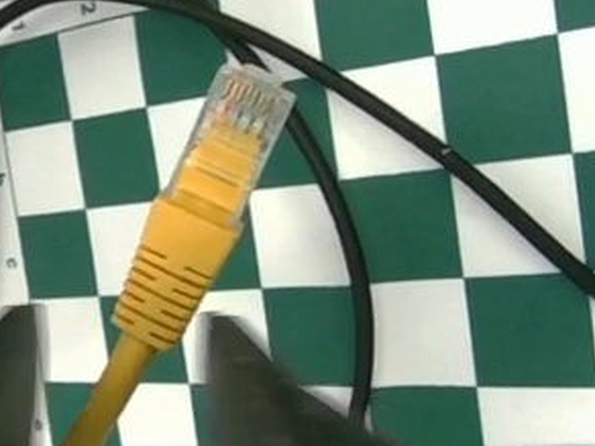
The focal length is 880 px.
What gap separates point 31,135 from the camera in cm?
36.4

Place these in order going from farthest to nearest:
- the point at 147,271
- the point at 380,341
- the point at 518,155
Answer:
the point at 380,341 > the point at 518,155 > the point at 147,271

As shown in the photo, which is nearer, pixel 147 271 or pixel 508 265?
pixel 147 271

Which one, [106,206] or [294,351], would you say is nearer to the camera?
[294,351]

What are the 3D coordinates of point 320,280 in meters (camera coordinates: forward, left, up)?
(0.325, -0.007, -0.021)

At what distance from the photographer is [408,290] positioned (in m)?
0.315

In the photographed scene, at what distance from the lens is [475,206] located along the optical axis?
30.4cm

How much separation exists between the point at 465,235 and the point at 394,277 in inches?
1.12

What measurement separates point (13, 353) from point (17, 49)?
275 millimetres

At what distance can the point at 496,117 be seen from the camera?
0.297 m

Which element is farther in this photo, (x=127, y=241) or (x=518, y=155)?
(x=127, y=241)

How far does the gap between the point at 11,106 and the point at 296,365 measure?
0.163 metres

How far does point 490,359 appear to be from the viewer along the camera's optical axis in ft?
1.010

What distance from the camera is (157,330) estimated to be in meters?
0.129

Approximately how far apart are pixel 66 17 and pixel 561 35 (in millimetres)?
185

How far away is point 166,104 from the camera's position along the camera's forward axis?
0.338m

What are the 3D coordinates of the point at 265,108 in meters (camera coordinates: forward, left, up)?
(0.130, 0.005, 0.017)

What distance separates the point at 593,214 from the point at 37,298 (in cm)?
22.2

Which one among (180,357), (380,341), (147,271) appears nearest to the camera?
(147,271)

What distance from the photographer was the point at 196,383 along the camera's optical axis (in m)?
0.352

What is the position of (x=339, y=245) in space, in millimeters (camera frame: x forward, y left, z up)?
(321, -13, -8)

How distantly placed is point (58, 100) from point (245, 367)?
27.0cm

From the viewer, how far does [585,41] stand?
285 millimetres
